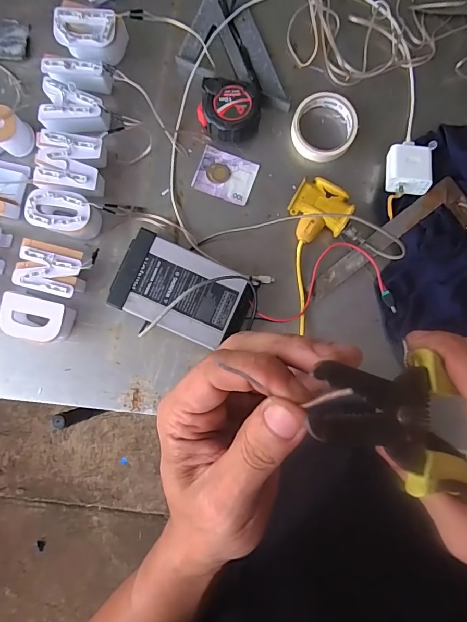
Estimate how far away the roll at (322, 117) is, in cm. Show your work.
Opposite edges: (323, 91), (323, 163)
Real size ≈ 10.2 cm
Size in the image = 163 - 91 = 72 px
Focal length ≈ 400 px
Depth = focal length · real size / size in the image = 400 · 10.2 / 72 = 56.7 cm
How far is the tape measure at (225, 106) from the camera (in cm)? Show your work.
Opposite edges: (228, 79), (228, 142)
Real size ≈ 8.9 cm
Size in the image = 142 - 79 = 63 px
Depth = focal length · real size / size in the image = 400 · 8.9 / 63 = 56.5 cm
